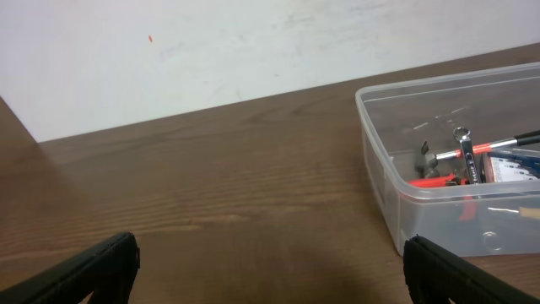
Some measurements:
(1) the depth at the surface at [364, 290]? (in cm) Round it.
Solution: 24 centimeters
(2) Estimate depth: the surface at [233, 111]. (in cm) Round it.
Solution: 59 centimeters
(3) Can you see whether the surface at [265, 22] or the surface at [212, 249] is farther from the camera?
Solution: The surface at [265, 22]
